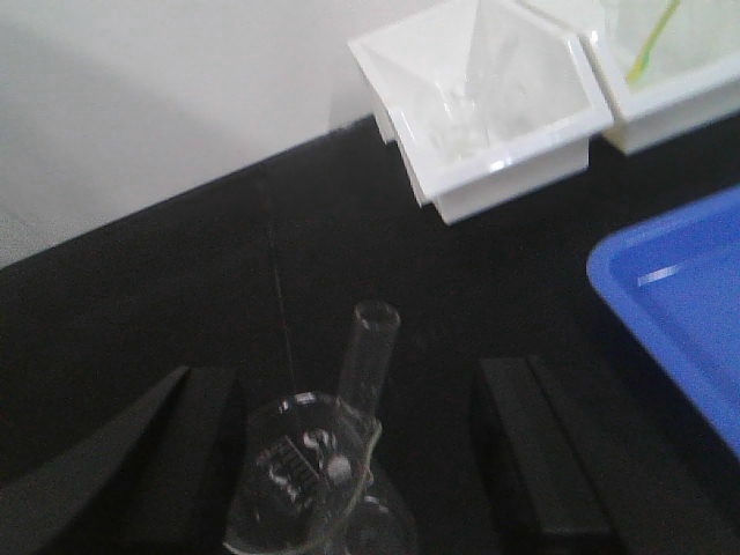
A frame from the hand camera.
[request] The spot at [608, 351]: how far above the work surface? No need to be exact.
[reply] 0 cm
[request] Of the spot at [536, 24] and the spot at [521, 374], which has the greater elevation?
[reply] the spot at [521, 374]
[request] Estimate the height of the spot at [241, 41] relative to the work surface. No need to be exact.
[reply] 15 cm
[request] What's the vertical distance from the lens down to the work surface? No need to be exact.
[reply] 32 cm
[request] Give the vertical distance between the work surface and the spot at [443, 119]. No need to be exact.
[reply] 2 cm
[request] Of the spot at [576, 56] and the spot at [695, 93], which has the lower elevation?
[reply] the spot at [695, 93]
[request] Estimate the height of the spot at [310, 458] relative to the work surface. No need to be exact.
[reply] 7 cm
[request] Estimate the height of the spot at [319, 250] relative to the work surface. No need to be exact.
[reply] 0 cm
